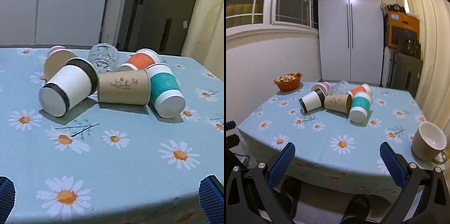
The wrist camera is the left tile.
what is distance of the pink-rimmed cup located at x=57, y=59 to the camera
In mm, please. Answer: About 421 mm.
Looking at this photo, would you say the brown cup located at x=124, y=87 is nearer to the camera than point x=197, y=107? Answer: yes
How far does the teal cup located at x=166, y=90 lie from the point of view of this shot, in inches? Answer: Close to 15.8 in.
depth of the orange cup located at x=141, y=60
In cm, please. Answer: Depth: 48.5 cm.
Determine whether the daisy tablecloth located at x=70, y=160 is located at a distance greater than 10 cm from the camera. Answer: yes
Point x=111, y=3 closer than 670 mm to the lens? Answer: no
